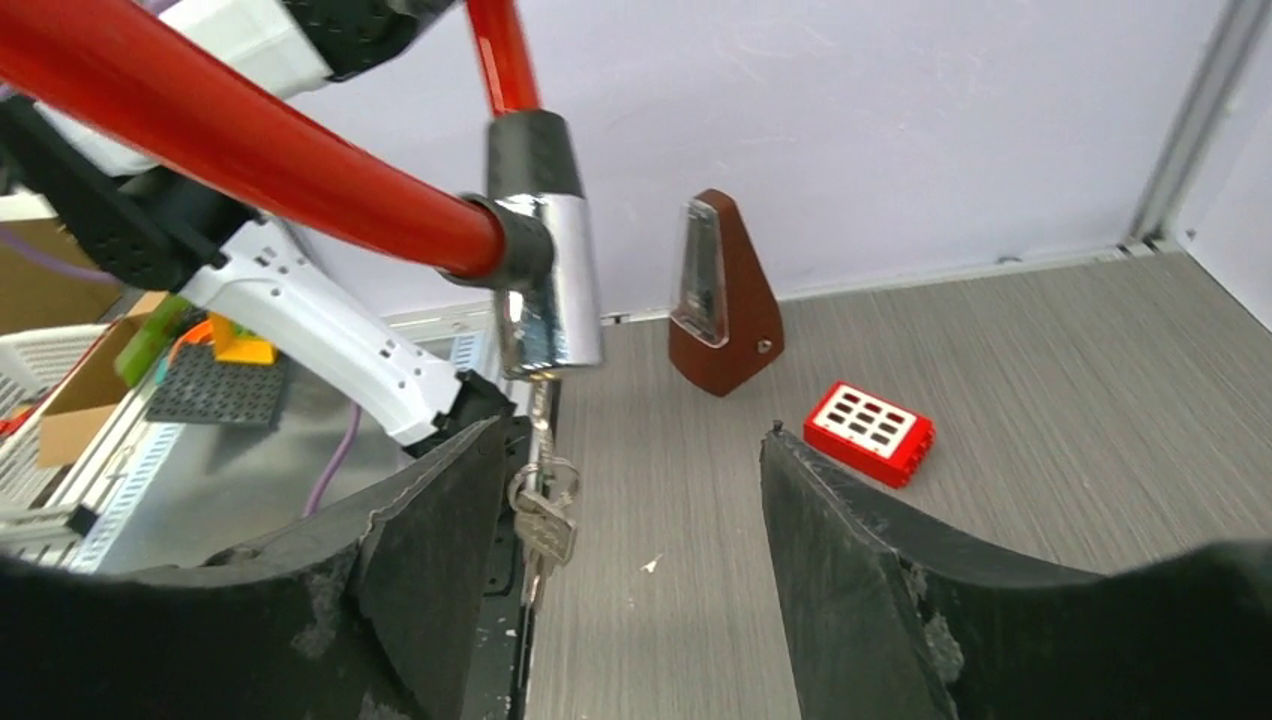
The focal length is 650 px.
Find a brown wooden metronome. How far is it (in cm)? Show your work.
Pixel: (726, 341)
Endpoints: (674, 310), (763, 273)
Span in the image = √((763 − 674)² + (310 − 273)²) = 96 px
True span ≈ 10.1 cm
Depth = focal length × true span ÷ span in the image = 650 × 10.1 ÷ 96 = 68.4 cm
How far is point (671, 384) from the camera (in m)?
0.713
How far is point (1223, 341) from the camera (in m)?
0.626
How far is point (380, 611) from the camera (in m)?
0.080
